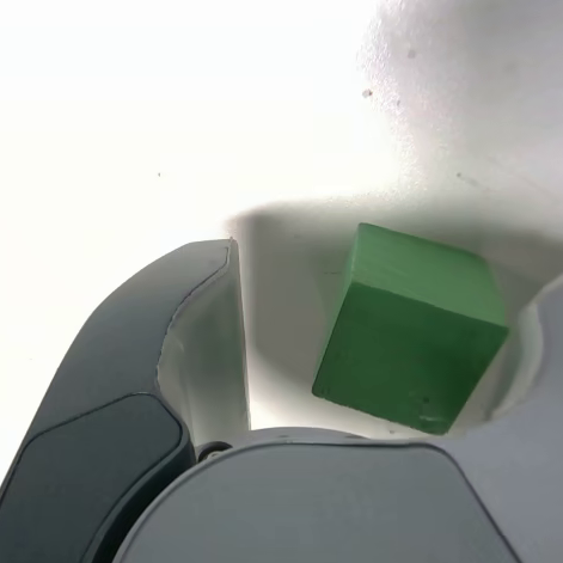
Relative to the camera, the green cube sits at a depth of 0.117 m.
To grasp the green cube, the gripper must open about 0.039 m.
